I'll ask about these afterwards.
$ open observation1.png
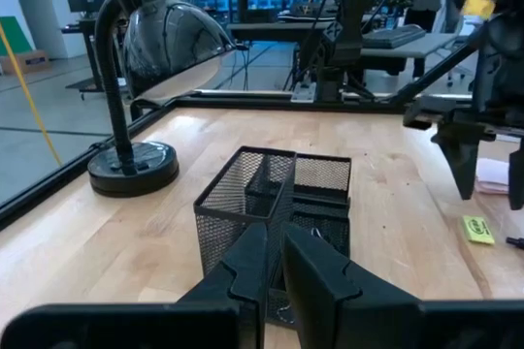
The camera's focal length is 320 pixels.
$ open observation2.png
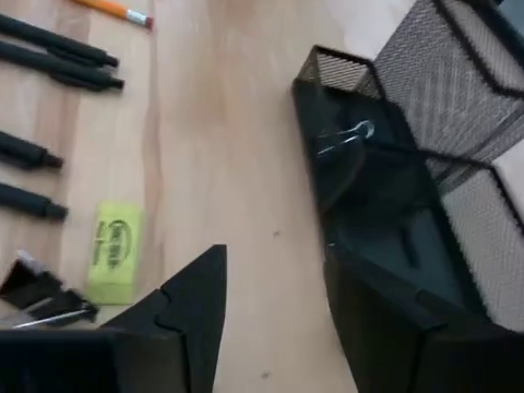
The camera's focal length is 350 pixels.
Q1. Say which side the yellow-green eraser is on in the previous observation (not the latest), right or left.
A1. Right

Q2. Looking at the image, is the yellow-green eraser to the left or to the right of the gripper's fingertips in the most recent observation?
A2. Left

